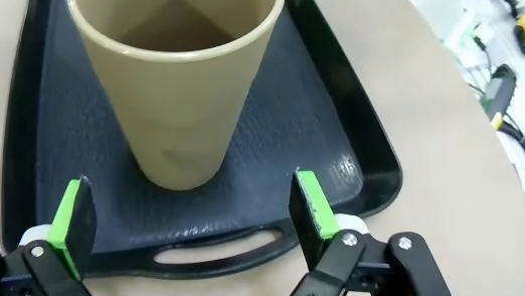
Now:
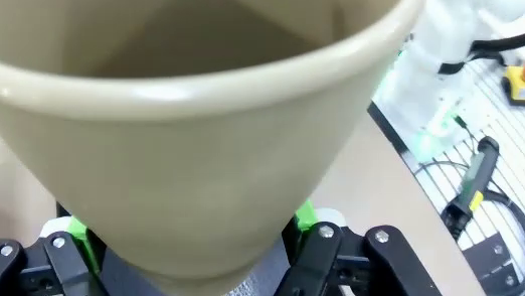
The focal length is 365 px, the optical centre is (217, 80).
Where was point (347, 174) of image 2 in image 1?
[380, 34]
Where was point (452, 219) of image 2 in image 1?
hidden
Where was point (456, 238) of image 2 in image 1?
hidden
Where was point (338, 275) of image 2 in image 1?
on the gripper
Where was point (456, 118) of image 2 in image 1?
[475, 38]
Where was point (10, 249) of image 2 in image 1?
on the gripper
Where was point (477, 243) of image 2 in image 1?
hidden
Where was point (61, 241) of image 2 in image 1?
on the gripper
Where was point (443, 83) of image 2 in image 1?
out of view
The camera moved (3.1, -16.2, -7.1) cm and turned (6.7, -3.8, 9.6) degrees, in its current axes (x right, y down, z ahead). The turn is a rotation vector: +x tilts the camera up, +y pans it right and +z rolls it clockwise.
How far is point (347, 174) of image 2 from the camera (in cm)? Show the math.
In image 1: (380, 34)
Lens distortion: too large to triangulate
Depth ≈ 44.5 cm
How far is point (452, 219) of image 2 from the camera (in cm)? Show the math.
In image 1: hidden, so can't triangulate
Depth ≈ 48.0 cm
